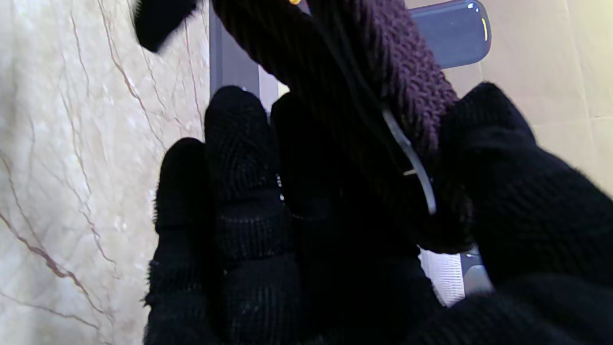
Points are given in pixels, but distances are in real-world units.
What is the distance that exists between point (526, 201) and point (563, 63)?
0.378 m

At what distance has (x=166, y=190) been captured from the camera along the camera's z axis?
10.0cm

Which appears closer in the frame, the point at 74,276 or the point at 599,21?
the point at 74,276

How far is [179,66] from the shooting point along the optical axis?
43.1cm

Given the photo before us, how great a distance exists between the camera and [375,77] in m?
0.077

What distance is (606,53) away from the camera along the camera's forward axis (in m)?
0.307

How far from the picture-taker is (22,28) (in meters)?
0.242

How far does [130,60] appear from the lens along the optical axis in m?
0.345

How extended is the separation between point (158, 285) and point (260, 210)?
3.7 cm

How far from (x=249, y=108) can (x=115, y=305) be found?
29.8 centimetres

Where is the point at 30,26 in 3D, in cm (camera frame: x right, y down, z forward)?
(-20.8, -11.1, 24.8)

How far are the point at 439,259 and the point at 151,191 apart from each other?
1.083 ft

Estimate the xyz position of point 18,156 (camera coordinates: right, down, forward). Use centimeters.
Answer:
(-20.2, -1.2, 23.5)

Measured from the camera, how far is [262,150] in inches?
3.64

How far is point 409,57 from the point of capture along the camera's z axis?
0.079 m

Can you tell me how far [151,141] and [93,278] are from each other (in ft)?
0.501

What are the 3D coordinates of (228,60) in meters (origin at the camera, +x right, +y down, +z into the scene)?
(-0.120, -0.173, 0.494)

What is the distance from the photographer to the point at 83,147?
0.935ft

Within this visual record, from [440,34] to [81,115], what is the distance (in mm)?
387

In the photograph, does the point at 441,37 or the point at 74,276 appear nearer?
the point at 74,276

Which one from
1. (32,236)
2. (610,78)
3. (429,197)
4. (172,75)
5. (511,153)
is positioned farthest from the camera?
(172,75)

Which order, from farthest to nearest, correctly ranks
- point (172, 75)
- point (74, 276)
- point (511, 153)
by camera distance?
point (172, 75) → point (74, 276) → point (511, 153)
